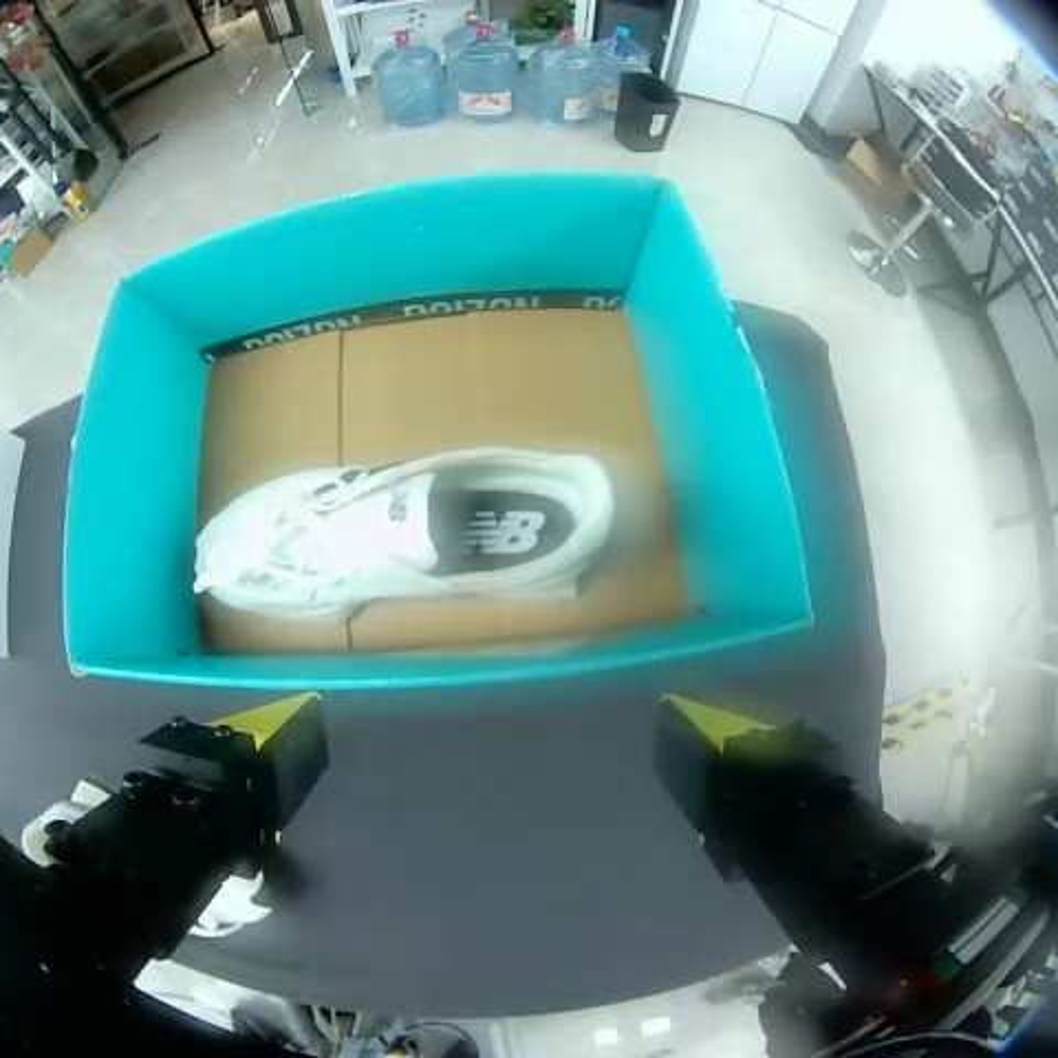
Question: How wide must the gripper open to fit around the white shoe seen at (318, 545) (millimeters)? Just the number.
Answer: 71

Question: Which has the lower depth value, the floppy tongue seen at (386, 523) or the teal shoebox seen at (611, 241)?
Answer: floppy tongue

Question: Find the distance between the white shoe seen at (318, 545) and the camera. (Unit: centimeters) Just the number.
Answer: 24.9

